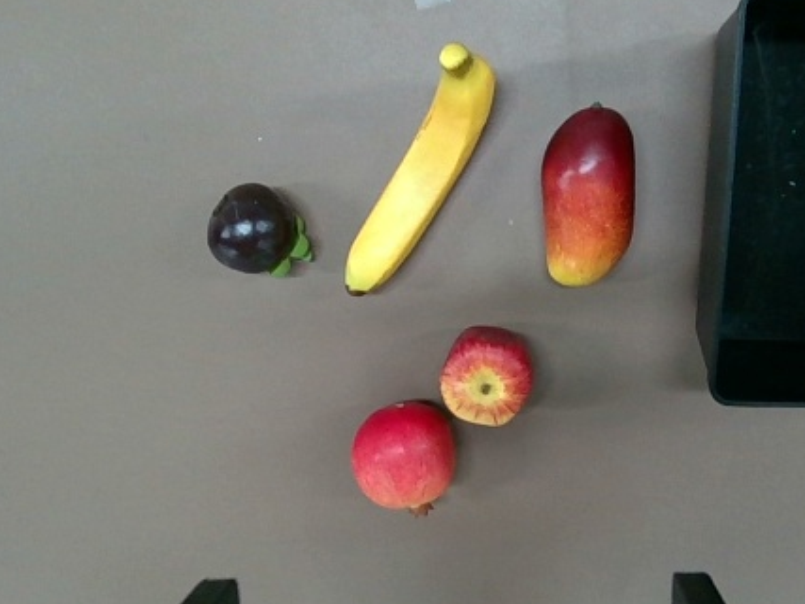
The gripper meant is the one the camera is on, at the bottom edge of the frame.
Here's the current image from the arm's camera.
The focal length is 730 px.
For alignment with the box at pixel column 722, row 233, how should the TCP move across and up or down in its own frame (millimeters)? Go 139 mm right and 87 mm up.
If I want the fingers aimed exactly at the banana, how do I shift them without going forward (millimeters)? The move is 49 mm left and 127 mm up.
Is the apple inside 160 mm of the manipulator's finger tips? (Y/N) N
